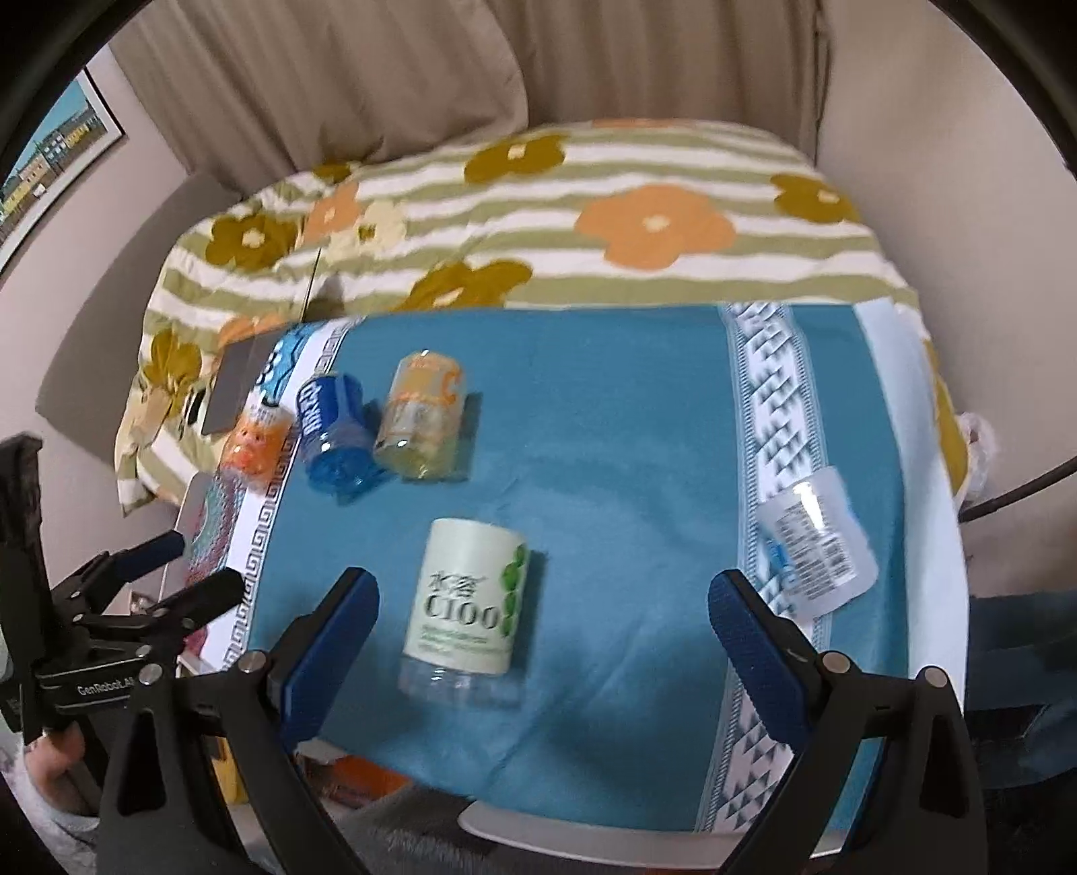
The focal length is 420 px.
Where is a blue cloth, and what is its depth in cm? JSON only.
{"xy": [640, 431], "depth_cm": 29.6}
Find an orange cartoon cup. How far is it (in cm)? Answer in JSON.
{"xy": [256, 438], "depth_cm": 32.1}
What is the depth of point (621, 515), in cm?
27.4
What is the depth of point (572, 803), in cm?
19.5
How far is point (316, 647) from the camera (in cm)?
7.3
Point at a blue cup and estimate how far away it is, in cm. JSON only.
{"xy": [337, 431], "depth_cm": 28.4}
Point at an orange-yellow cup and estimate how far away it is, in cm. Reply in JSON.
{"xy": [421, 418], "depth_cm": 27.4}
